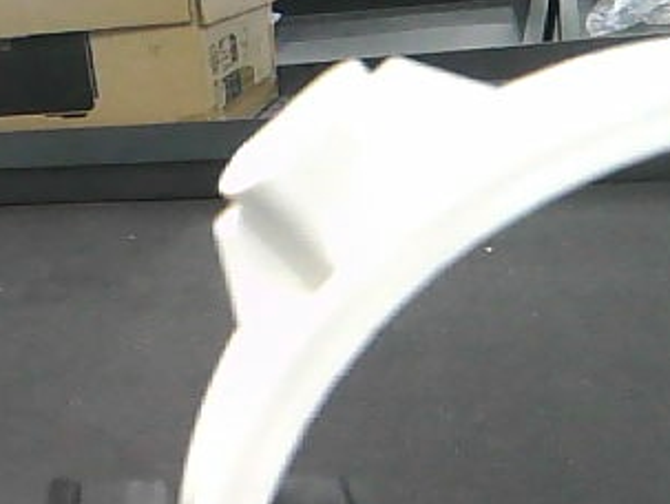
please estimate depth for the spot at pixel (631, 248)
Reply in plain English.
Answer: The spot at pixel (631, 248) sits about 84.1 cm away.
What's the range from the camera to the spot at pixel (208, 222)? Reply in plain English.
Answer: The spot at pixel (208, 222) sits about 96.7 cm away.
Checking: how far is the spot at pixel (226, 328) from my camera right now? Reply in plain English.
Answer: The camera is 79.7 cm from the spot at pixel (226, 328).
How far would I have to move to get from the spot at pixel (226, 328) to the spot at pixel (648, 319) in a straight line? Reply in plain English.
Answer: My estimate is 28.7 cm.
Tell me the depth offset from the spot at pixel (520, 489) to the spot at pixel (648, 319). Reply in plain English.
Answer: The spot at pixel (648, 319) is 14.3 cm farther back.
